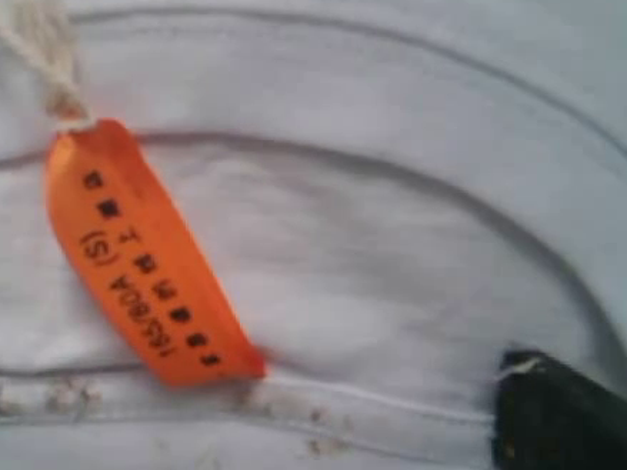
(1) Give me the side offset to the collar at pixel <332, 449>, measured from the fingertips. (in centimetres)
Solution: That's 1.9 centimetres to the right.
